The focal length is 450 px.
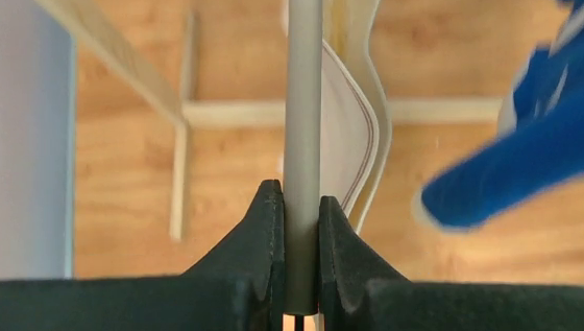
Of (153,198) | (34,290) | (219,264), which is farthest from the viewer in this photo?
(153,198)

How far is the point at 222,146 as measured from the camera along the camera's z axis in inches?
20.82

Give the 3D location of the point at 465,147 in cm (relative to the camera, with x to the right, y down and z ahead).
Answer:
(19.9, -2.0, 50.6)

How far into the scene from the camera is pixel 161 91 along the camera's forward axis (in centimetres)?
43.5

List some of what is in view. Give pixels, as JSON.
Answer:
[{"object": "hanger", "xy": [303, 77]}]

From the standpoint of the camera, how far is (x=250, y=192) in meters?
0.515

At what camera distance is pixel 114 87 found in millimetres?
555

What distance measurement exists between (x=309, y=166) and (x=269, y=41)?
18.03 inches

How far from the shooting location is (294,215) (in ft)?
0.388

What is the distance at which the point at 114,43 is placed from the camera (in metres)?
0.337

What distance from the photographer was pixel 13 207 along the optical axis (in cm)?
47.3

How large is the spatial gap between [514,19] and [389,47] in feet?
0.524

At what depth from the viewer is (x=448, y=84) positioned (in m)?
0.523

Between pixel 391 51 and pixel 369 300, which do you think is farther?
pixel 391 51

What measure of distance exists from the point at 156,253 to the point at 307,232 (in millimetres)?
428

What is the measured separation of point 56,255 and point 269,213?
48.8 centimetres

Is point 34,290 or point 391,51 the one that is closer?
point 34,290

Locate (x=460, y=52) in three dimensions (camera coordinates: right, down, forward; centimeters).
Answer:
(20.4, -13.6, 52.9)
